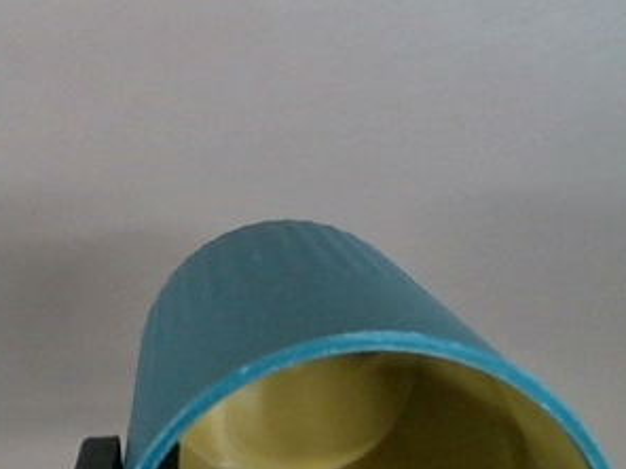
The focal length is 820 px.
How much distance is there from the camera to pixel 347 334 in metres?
0.127

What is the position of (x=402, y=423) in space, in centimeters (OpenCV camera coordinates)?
(2.2, 4.8, 21.9)

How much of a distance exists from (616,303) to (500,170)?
90 mm

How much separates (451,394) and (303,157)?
0.213 meters

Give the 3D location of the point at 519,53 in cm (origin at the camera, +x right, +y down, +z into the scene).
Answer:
(9.6, -8.6, 39.9)

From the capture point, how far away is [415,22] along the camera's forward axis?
391mm

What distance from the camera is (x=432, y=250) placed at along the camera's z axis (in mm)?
416

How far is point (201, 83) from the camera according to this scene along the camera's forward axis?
0.385m

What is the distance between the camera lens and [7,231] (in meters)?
0.390

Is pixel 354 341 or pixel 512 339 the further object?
pixel 512 339

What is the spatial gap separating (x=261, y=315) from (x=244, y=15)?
26.6 cm

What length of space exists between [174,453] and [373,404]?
79 millimetres

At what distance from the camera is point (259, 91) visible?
15.33 inches

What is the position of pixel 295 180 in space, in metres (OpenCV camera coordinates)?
(-0.009, -0.026, 0.401)

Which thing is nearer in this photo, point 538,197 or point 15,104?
point 15,104

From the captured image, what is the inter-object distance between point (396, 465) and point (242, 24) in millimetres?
236

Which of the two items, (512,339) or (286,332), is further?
(512,339)

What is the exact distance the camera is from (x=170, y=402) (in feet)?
0.439

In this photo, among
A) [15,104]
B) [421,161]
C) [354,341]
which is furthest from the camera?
[421,161]

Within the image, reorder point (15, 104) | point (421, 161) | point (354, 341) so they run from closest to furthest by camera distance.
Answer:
point (354, 341), point (15, 104), point (421, 161)

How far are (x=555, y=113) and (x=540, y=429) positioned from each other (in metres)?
0.275

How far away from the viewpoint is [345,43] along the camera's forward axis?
0.389 m

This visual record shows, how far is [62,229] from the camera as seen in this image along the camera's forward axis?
0.393 m
